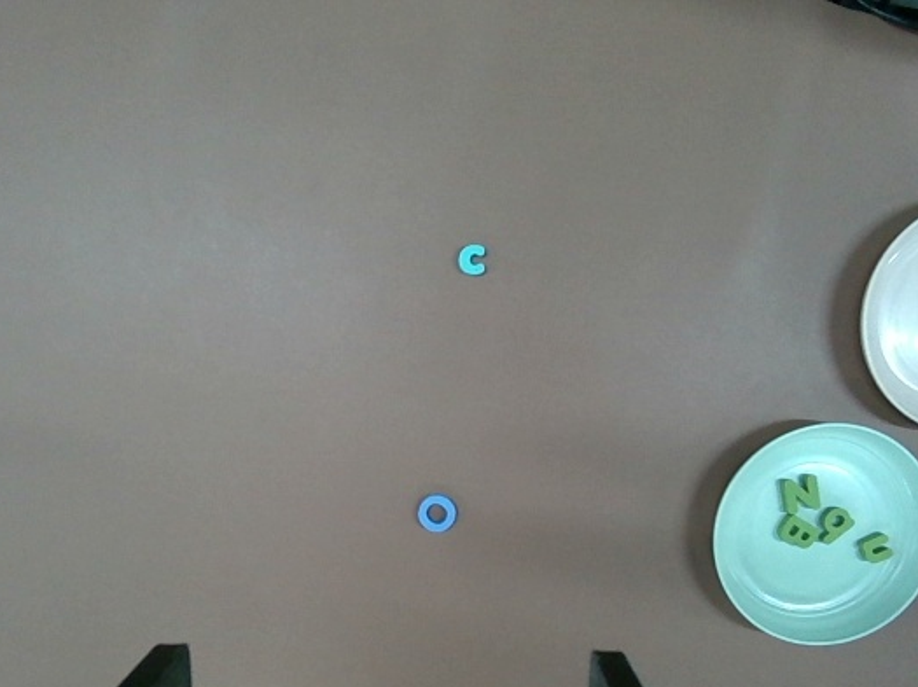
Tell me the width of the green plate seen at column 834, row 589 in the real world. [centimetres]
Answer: The green plate seen at column 834, row 589: about 20 cm.
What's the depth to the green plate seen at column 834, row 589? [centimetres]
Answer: 61 cm.
